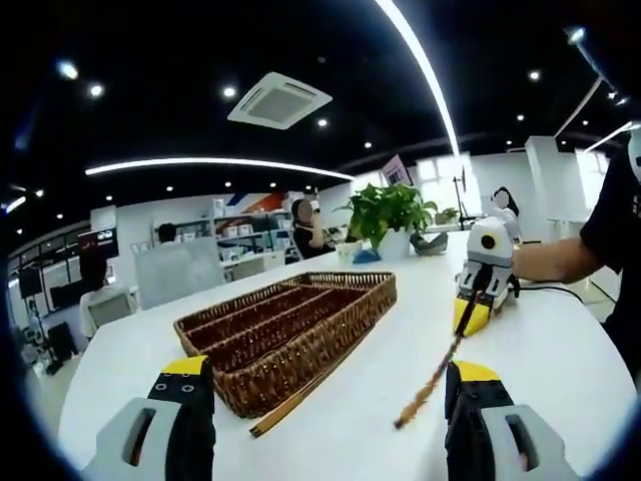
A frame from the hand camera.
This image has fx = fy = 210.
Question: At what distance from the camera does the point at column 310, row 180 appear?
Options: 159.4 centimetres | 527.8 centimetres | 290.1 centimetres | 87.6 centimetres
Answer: 527.8 centimetres

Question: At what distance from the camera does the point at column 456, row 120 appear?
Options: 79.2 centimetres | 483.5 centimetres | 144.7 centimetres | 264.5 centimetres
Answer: 264.5 centimetres

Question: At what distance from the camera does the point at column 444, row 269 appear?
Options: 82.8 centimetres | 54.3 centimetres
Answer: 54.3 centimetres

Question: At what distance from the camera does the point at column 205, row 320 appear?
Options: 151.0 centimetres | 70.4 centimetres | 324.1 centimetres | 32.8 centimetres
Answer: 32.8 centimetres

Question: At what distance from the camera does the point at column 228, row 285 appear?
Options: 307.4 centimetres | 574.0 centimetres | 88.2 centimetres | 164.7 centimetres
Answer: 88.2 centimetres

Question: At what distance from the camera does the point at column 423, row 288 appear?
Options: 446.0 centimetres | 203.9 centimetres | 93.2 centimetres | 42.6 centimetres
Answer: 42.6 centimetres

